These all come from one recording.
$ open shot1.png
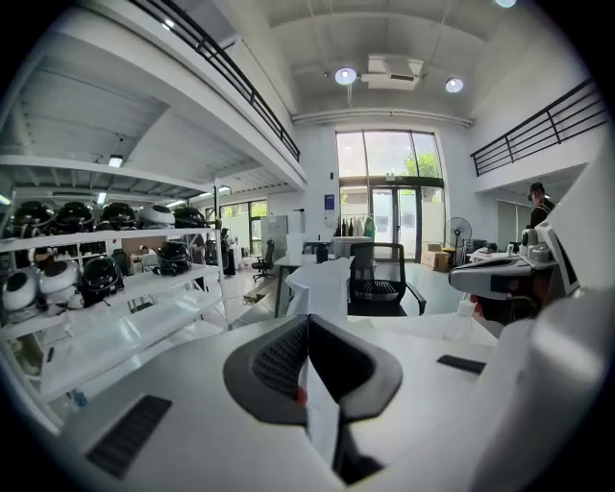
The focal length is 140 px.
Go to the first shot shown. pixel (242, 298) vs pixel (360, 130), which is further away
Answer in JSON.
{"answer": "pixel (360, 130)"}
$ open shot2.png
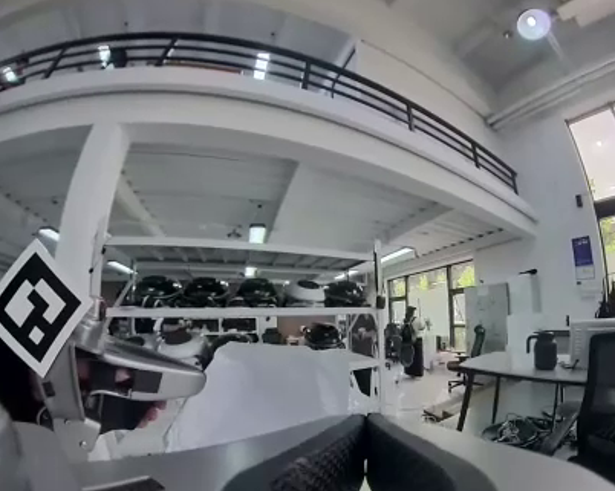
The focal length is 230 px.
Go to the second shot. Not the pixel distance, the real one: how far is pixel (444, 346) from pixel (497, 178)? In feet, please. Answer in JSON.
{"answer_ft": 16.1}
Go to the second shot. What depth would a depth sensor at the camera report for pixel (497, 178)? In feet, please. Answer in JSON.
{"answer_ft": 12.8}
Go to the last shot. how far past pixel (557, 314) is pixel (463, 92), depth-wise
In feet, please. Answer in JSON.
{"answer_ft": 4.8}
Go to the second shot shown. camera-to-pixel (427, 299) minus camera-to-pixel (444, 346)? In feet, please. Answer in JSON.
{"answer_ft": 3.2}
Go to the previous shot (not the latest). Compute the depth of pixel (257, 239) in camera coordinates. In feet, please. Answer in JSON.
{"answer_ft": 22.1}
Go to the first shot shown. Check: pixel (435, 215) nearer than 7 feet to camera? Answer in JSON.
{"answer": false}
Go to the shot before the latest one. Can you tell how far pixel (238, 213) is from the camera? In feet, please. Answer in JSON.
{"answer_ft": 22.2}
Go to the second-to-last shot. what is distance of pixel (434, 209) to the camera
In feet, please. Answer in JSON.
{"answer_ft": 16.1}
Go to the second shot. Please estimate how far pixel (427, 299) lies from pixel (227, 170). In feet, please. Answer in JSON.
{"answer_ft": 21.5}
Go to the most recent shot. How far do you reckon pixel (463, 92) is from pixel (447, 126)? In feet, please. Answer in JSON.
{"answer_ft": 6.3}
